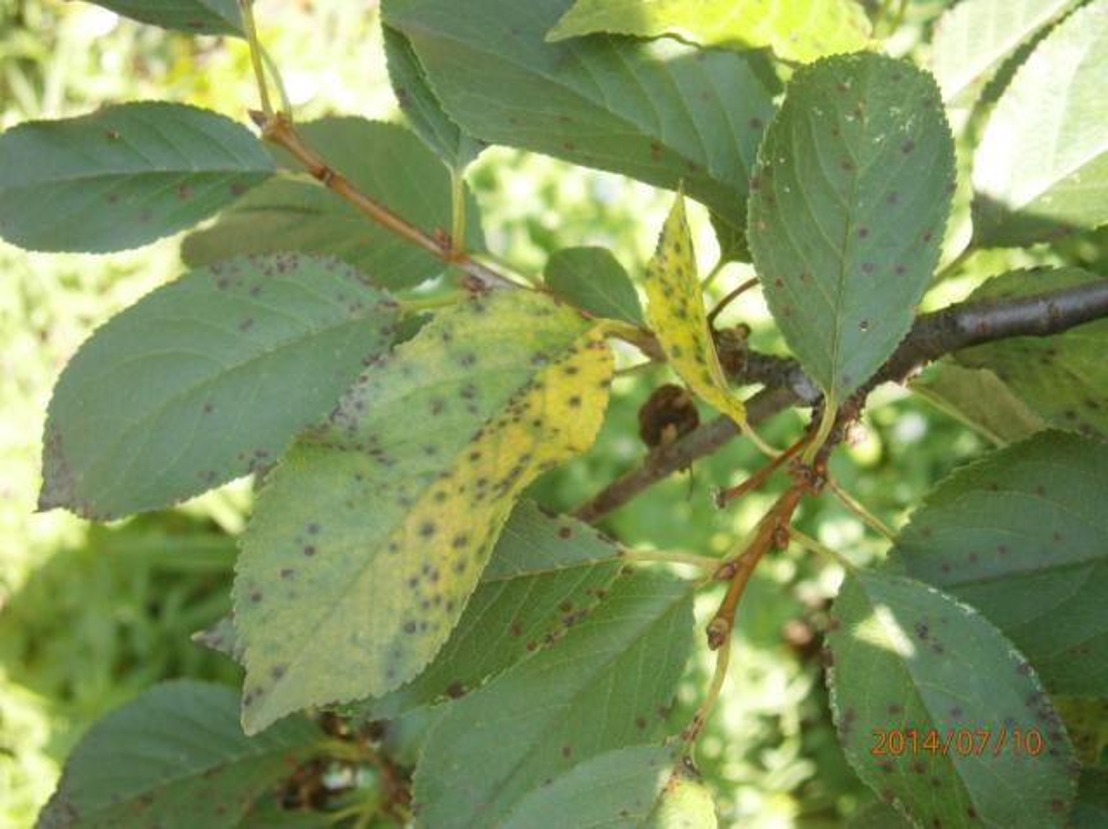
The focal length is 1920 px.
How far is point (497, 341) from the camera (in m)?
0.284
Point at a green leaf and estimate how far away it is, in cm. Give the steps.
Pixel: (409, 499)
Edge pixels: (246, 727), (561, 308)
Size in pixels = √((561 − 246)² + (727 − 308)²) = 524 px
Actual size ≈ 7.5 cm
Distance = focal length × actual size ÷ size in pixels = 1920 × 7.5 ÷ 524 = 27.5 cm
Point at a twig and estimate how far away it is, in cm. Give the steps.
Pixel: (373, 206)
Edge pixels: (251, 113), (521, 286)
Size in pixels = √((521 − 251)² + (286 − 113)²) = 321 px
Actual size ≈ 5.6 cm
Distance = focal length × actual size ÷ size in pixels = 1920 × 5.6 ÷ 321 = 33.5 cm
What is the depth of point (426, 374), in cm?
28.1
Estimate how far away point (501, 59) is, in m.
0.322
